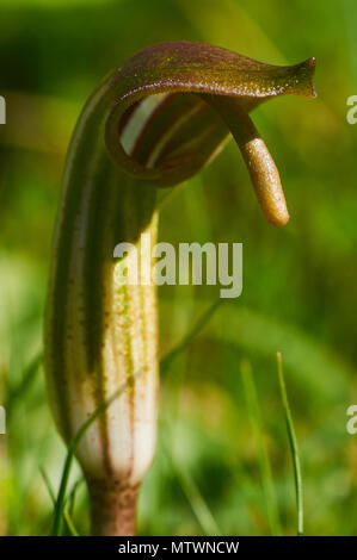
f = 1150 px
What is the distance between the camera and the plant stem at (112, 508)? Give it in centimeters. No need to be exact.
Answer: Somewhere near 11 cm.
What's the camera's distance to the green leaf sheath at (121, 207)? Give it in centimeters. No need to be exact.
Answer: The depth is 10 cm.
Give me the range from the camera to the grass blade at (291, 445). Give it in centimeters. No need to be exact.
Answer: I'd say 10 cm.
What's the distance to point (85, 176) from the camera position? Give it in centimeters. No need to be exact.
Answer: 10 cm or so.
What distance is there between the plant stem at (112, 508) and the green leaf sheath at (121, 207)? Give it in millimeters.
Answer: That's roughly 30 mm.
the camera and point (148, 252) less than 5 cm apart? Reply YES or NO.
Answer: NO
